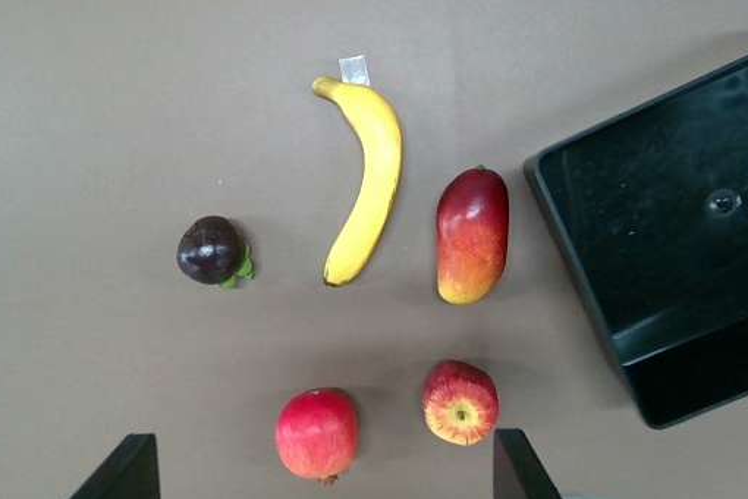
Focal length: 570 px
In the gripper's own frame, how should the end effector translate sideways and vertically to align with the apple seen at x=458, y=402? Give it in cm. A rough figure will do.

Right by 9 centimeters, down by 12 centimeters.

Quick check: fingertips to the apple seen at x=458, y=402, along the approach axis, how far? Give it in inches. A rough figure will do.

Around 13 inches.

